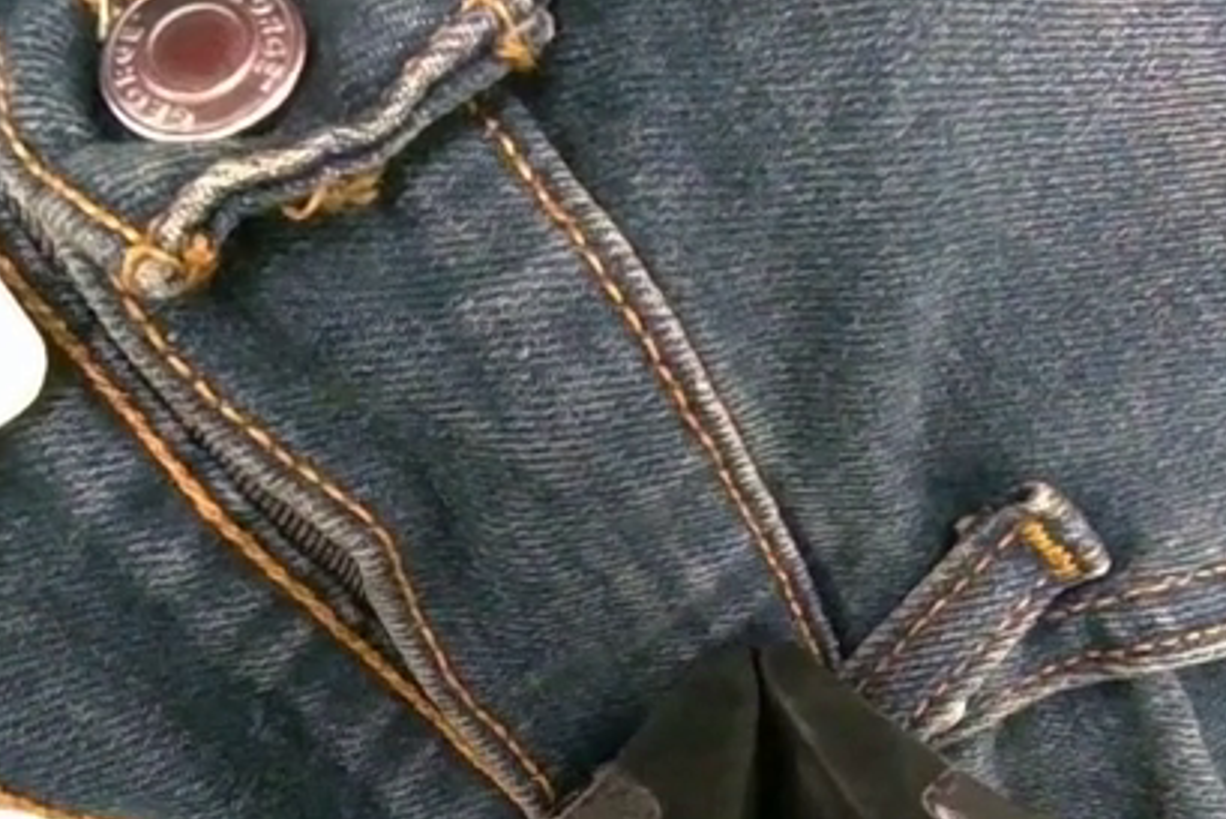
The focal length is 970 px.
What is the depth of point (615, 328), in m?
0.10
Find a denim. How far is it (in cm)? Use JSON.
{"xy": [969, 331], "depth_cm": 11.2}
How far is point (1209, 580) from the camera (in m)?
0.12
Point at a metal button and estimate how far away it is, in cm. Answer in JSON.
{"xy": [205, 52], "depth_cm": 9.1}
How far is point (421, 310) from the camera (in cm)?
9.9
